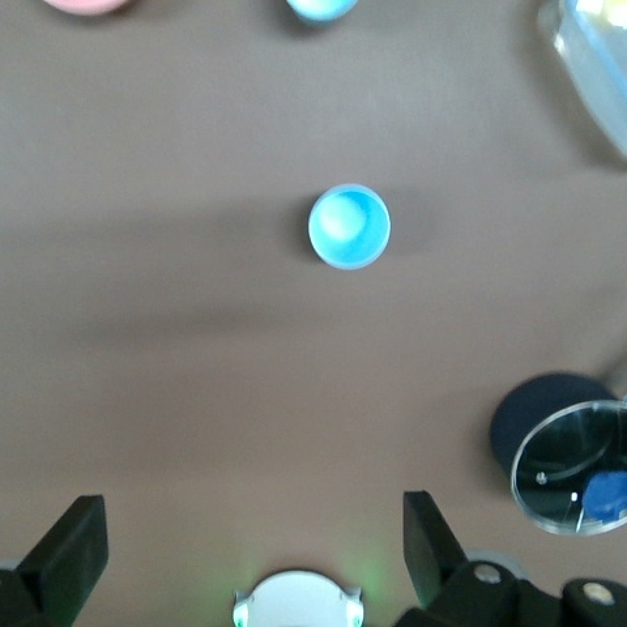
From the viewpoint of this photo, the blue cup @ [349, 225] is 542 millimetres away.
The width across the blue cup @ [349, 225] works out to 82 millimetres.
